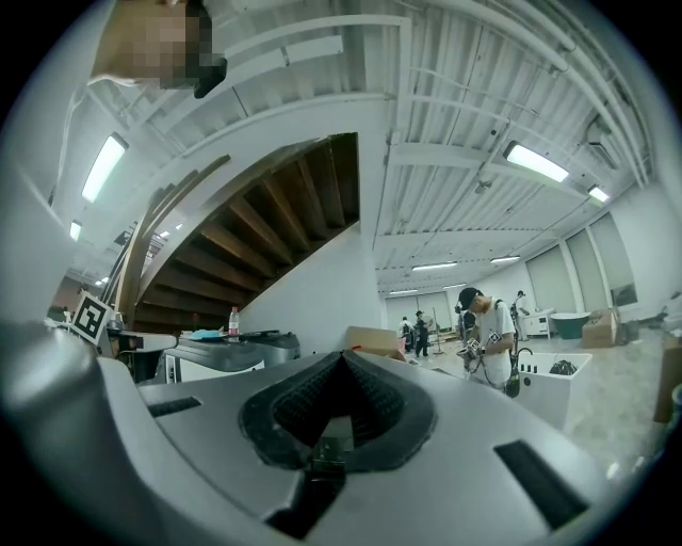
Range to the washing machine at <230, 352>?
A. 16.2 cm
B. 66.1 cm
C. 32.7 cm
B. 66.1 cm
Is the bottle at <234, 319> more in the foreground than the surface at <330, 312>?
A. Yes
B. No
A. Yes
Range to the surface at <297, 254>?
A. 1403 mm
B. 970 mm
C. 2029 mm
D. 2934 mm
C. 2029 mm
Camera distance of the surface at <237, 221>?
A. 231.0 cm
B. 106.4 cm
B. 106.4 cm
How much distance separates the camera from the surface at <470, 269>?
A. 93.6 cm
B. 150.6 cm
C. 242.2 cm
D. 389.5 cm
D. 389.5 cm
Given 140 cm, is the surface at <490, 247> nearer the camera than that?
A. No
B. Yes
A. No
